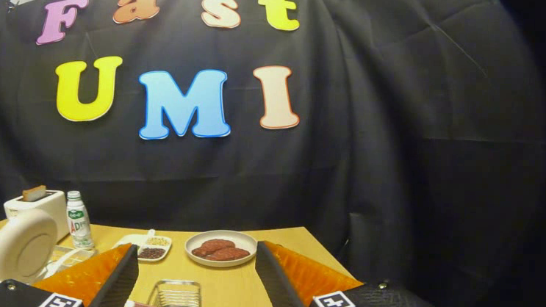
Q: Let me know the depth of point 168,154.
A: Depth: 0.414 metres.
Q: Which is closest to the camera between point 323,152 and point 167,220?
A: Point 167,220 is nearer the lens.
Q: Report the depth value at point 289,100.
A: Estimated at 0.489 metres.
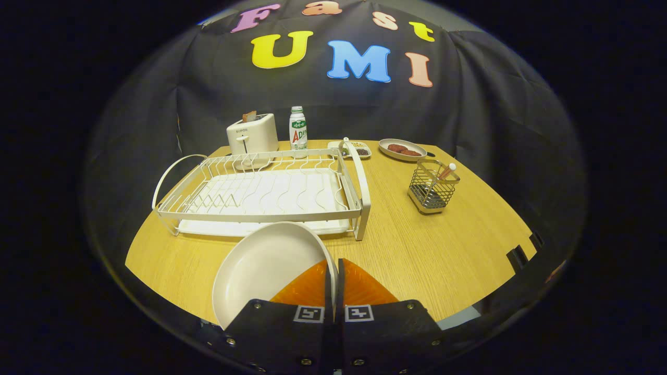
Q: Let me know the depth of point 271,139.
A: Depth: 0.269 metres.
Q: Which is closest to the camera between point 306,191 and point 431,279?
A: Point 431,279 is nearer the lens.
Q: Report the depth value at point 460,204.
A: Estimated at 0.205 metres.
